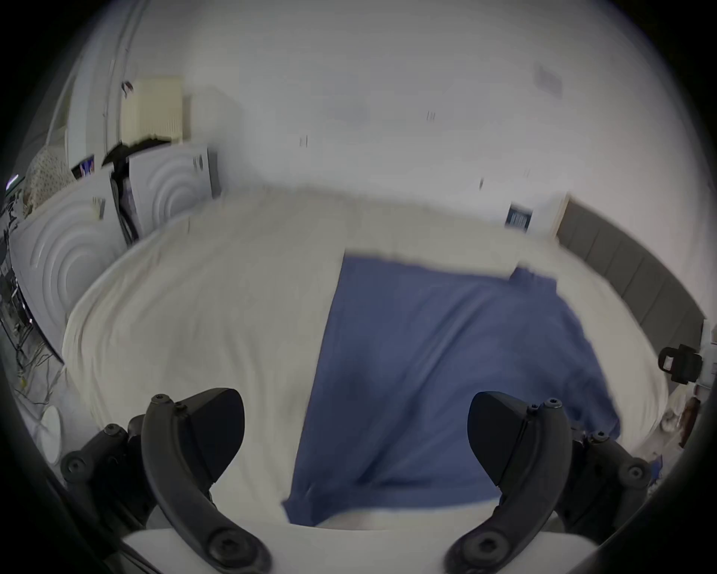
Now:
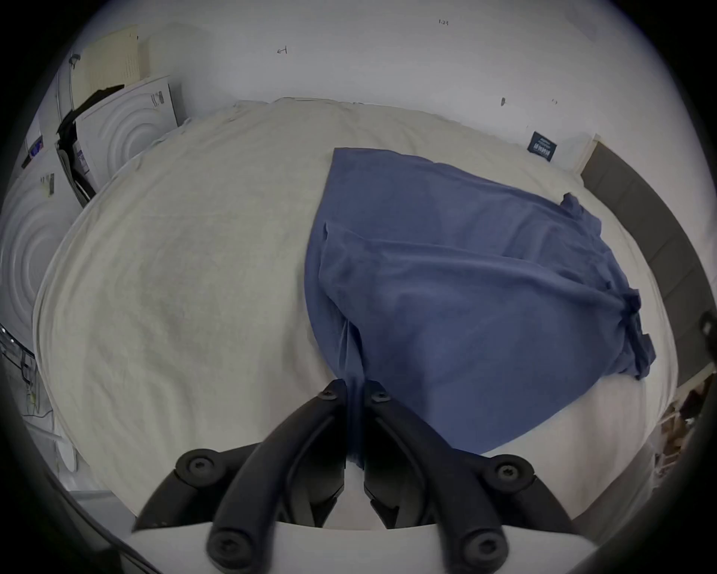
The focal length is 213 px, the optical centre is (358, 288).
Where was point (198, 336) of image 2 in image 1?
[272, 352]
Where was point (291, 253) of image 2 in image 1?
[321, 318]
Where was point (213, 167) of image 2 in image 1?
[263, 253]
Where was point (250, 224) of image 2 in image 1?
[297, 300]
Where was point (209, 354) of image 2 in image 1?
[279, 361]
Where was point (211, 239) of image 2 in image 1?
[274, 305]
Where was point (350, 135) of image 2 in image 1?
[355, 238]
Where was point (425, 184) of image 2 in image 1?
[398, 277]
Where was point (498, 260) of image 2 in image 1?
[437, 323]
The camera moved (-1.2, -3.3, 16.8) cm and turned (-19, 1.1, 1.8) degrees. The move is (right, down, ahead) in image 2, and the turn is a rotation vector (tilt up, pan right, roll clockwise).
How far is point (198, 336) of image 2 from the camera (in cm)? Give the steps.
Match in image 1: (272, 352)
Lens distortion: too large to triangulate
Depth ≈ 12.1 cm
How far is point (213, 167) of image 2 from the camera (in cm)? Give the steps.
Match in image 1: (263, 253)
Lens distortion: too large to triangulate
Depth ≈ 24.6 cm
